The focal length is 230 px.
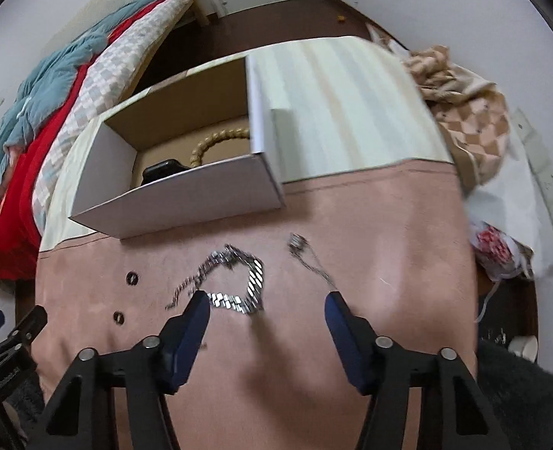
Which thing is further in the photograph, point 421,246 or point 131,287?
point 131,287

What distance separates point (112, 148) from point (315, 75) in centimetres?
24.5

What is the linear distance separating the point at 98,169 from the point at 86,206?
0.04 metres

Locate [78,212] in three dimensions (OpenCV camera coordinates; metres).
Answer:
(-0.177, -0.014, 0.155)

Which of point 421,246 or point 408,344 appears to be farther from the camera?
point 421,246

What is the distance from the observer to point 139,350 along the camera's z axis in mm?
64

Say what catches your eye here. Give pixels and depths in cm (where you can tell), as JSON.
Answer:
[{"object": "open cardboard box", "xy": [193, 201], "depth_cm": 15.8}, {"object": "black band", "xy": [162, 169]}, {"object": "pink cloth", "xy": [306, 364], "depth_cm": 13.9}, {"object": "chunky silver link bracelet", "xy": [255, 283]}, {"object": "thin chain", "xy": [310, 259]}, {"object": "wooden bead bracelet", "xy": [211, 142]}]

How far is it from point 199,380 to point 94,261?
7.13 inches

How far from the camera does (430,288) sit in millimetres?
138

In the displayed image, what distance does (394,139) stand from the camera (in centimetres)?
18.4

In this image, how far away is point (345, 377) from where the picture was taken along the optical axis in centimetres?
13.0

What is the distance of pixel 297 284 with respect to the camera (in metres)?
0.16

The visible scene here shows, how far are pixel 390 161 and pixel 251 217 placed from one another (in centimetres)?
12.6

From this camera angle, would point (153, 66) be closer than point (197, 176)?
No

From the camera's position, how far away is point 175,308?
171 millimetres

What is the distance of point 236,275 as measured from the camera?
0.17 m

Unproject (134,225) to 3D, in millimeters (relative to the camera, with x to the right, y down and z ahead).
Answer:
(-126, 0, 181)

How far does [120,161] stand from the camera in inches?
8.53
